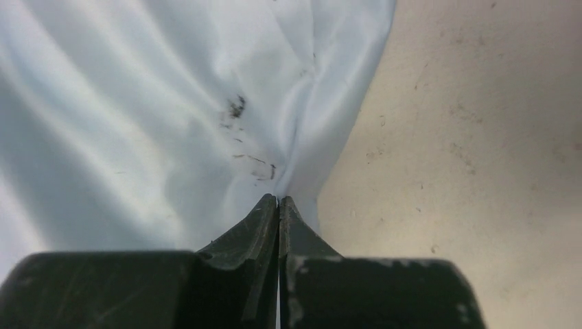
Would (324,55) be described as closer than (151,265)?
No

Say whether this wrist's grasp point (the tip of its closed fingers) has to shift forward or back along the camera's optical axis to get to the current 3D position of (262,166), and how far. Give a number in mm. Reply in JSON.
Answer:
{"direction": "forward", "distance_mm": 31}

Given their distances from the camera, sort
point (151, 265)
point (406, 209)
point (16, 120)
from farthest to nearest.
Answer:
point (406, 209) → point (16, 120) → point (151, 265)

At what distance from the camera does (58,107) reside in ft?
0.536

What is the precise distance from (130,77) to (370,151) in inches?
6.07

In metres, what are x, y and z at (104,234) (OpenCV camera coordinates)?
(-0.106, 0.038, 0.169)

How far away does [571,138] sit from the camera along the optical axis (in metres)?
0.234

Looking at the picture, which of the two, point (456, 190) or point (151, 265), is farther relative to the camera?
point (456, 190)

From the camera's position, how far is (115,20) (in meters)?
0.166

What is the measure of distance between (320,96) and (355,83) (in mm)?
26

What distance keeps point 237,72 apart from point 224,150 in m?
0.047

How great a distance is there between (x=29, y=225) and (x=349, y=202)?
7.33 inches

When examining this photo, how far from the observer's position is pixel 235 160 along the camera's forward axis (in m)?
0.179

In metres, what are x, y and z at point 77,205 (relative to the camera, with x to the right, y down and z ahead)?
(-0.121, 0.022, 0.168)

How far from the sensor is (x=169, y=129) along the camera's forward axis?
171 millimetres

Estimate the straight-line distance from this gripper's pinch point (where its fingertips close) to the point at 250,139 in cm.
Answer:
4.9

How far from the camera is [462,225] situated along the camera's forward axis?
214 millimetres

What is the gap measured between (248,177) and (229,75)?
0.062 m

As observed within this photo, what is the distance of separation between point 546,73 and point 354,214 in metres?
0.191

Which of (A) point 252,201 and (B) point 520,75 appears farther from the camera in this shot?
(B) point 520,75

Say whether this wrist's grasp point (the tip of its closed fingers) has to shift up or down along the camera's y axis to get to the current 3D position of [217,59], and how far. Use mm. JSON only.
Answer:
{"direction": "up", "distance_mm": 82}

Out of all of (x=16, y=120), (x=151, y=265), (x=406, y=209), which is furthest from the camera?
(x=406, y=209)

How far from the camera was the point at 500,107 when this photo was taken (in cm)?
22.0

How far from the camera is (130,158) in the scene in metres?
0.168

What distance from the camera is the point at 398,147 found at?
8.01 inches

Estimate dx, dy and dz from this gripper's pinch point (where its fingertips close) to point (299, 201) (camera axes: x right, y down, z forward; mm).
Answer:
(12, 4, 37)

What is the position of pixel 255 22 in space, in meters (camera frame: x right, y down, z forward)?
(-0.020, -0.088, 0.179)
